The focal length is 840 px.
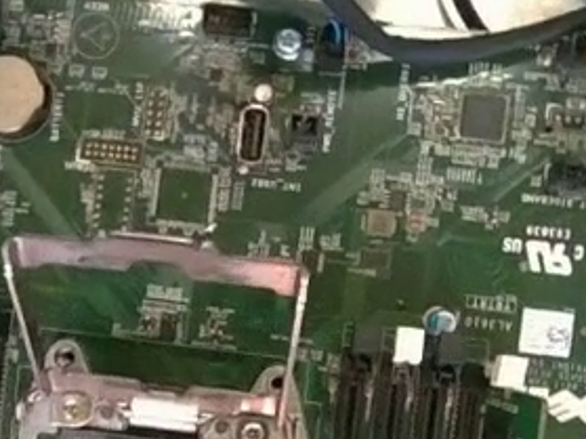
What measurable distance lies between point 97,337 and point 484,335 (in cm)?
10.0

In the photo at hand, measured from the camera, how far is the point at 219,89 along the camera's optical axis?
0.221m

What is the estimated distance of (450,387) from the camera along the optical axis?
0.209m

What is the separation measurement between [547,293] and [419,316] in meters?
0.033

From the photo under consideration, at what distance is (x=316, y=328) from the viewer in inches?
8.50

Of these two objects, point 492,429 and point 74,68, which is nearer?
point 492,429

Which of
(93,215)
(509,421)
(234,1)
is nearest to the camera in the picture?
(509,421)

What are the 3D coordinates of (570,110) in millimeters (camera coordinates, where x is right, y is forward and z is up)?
(70, 224, 27)

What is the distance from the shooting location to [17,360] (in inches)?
8.31

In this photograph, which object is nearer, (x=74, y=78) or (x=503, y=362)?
(x=503, y=362)

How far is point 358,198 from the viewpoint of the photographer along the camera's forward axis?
0.721 feet

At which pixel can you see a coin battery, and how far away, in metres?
(9, 97), 0.212 metres

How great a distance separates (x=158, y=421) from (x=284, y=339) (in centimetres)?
3.9

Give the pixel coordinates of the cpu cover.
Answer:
(156, 261)

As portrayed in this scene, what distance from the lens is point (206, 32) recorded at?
222mm

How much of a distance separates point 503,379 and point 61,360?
11.0cm

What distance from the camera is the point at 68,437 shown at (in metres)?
0.204

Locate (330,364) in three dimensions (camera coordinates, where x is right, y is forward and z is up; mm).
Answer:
(10, 215, -38)

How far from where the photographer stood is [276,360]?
0.215m
